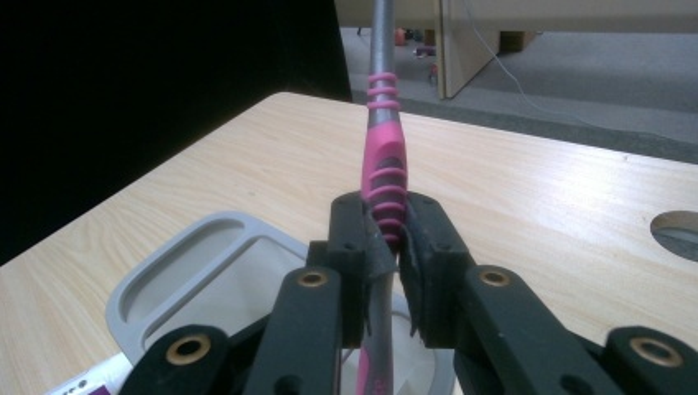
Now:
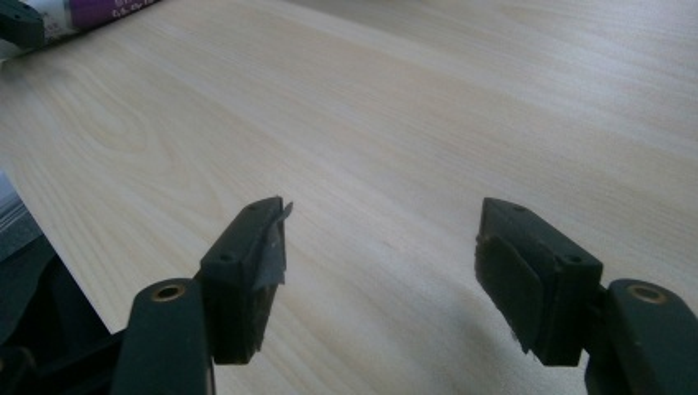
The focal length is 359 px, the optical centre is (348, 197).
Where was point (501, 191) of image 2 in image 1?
out of view
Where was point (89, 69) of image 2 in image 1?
out of view
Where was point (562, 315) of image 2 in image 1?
on the gripper
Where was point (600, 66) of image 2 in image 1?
out of view
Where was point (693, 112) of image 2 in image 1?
out of view
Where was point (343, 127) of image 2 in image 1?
out of view
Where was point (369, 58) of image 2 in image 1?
out of view
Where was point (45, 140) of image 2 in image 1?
out of view
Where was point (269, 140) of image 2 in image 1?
out of view
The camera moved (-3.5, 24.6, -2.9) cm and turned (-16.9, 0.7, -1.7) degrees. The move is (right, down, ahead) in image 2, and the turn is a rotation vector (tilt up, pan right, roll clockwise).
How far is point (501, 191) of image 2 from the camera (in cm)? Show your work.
In image 1: out of view, so can't triangulate
Estimated depth ≈ 14.5 cm
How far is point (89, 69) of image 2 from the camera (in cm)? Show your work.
In image 1: out of view, so can't triangulate
Estimated depth ≈ 25.9 cm
